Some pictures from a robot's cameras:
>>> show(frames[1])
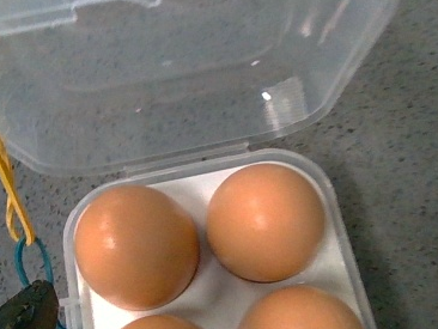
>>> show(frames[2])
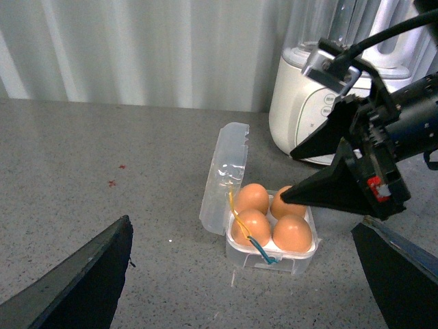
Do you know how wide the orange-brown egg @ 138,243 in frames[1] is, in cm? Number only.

4

